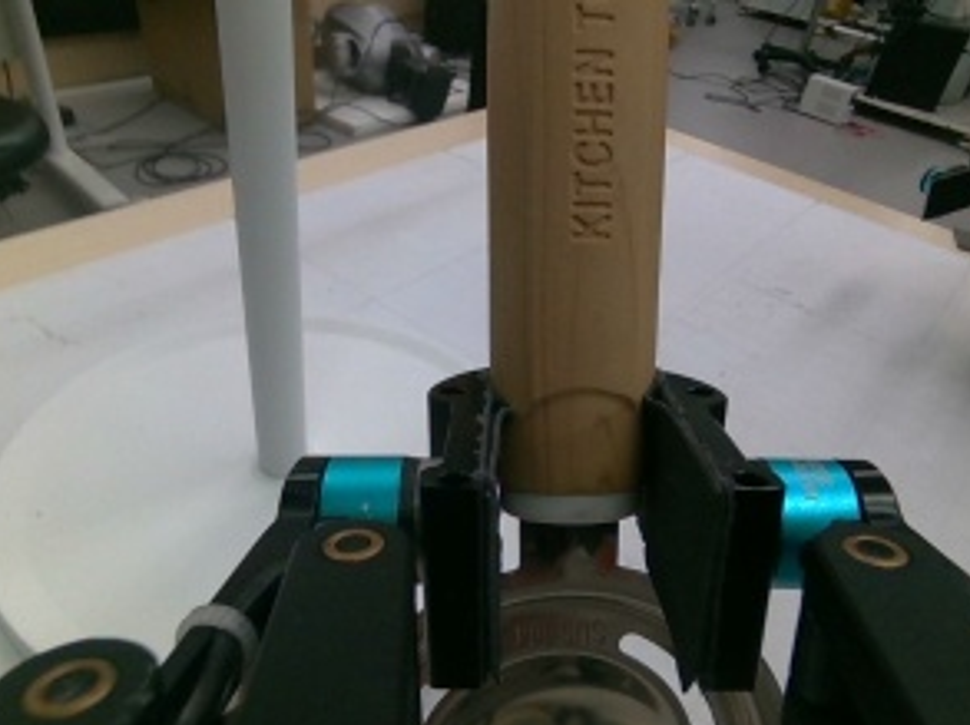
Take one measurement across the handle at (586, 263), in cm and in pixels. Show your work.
Physical size ≈ 2.3 cm
Endpoints: (491, 263), (660, 263)
Apparent size = 660 - 491 = 169 px
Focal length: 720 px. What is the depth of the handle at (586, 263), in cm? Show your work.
Depth = focal length * physical size / apparent size = 720 * 2.3 / 169 = 9.8 cm
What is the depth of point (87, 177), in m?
1.702
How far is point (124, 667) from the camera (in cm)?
5.4
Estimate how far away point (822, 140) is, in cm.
287.1
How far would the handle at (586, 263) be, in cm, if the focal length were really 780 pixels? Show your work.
Depth = focal length * physical size / apparent size = 780 * 2.3 / 169 = 10.6 cm
